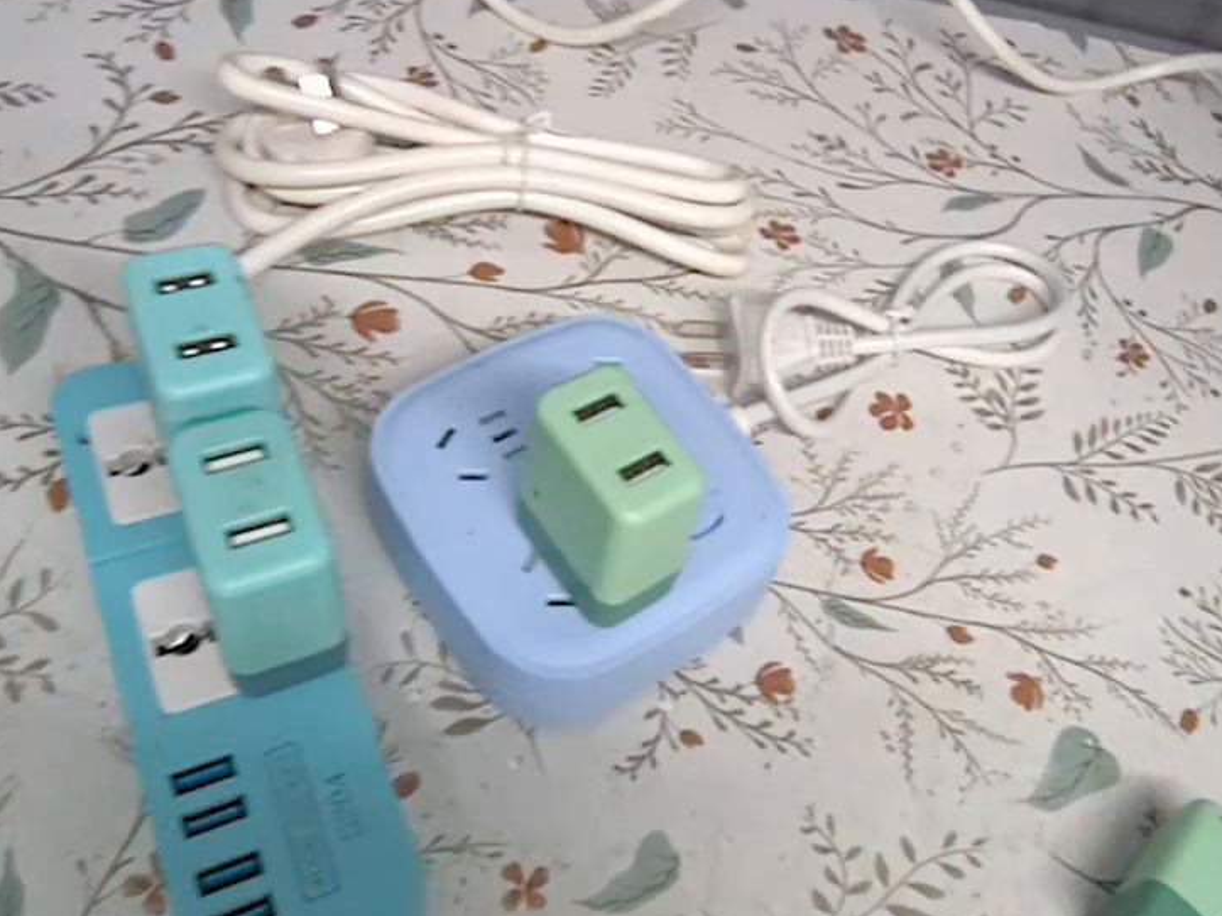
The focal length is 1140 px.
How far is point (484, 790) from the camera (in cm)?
29.0
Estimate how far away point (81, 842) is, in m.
0.26
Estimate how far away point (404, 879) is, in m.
0.24
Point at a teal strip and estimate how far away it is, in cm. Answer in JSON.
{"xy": [284, 872], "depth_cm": 24.1}
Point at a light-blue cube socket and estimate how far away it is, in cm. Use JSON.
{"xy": [479, 644], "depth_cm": 28.4}
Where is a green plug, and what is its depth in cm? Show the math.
Pixel: (609, 501)
Endpoints: (555, 388), (669, 585)
Size in pixels = sqrt((669 - 555)^2 + (585 - 388)^2) = 228 px
Actual size ≈ 5.1 cm
Depth = focal length * actual size / size in pixels = 1140 * 5.1 / 228 = 25.5 cm
